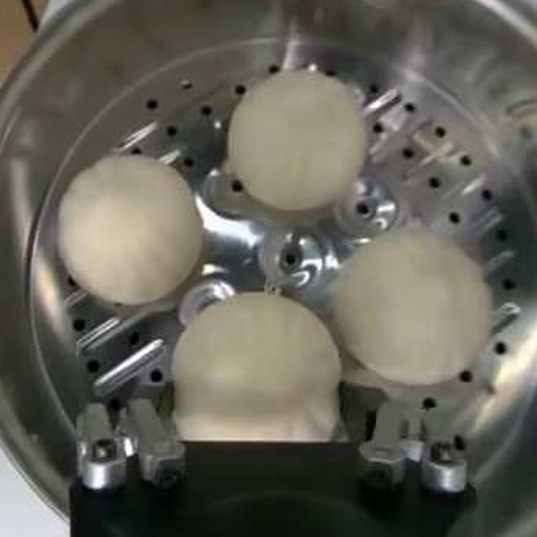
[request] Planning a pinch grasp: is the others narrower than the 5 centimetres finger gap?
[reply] No.
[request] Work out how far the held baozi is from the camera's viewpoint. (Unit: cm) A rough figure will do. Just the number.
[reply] 23
